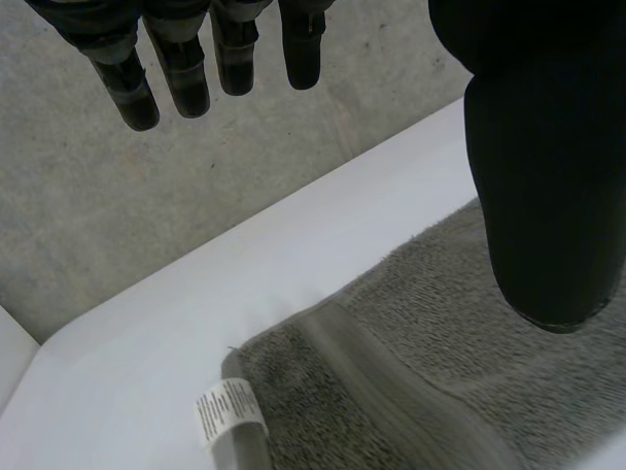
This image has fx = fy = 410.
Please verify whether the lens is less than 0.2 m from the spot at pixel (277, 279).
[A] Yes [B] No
B

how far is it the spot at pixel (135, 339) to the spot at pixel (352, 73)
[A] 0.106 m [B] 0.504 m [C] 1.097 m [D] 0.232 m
B

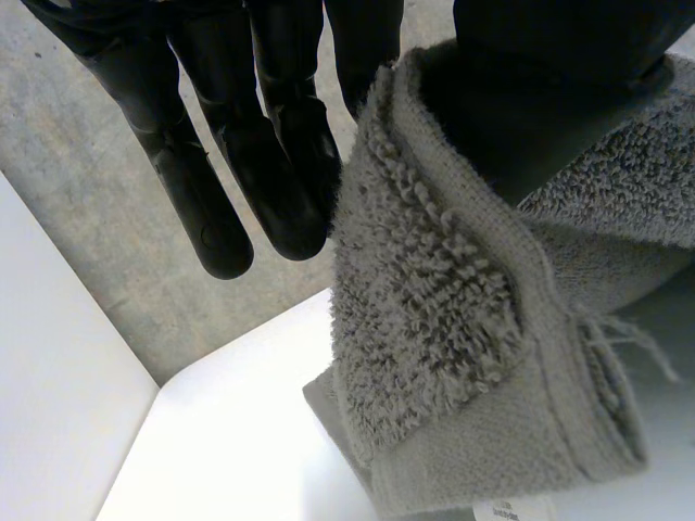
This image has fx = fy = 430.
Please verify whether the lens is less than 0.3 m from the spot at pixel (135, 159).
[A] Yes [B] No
B

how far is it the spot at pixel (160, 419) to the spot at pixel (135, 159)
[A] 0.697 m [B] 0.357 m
B

